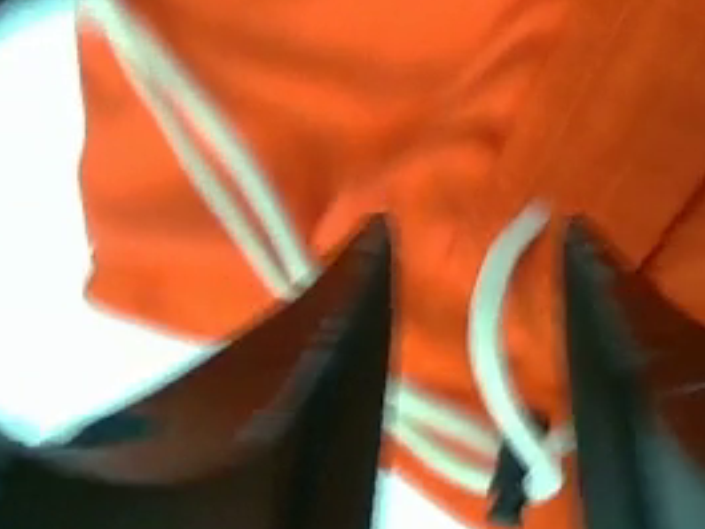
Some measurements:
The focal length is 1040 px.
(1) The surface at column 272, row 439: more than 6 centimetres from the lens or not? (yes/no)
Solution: Yes.
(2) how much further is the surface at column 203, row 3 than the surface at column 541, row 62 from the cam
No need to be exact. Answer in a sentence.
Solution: The surface at column 203, row 3 sits 6 centimetres further back.
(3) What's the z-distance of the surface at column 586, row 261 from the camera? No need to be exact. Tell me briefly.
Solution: Somewhere near 14 centimetres.
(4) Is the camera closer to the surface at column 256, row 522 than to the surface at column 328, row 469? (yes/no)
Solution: Yes.
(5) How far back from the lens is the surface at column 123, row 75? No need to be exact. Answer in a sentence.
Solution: I'd estimate 33 centimetres.
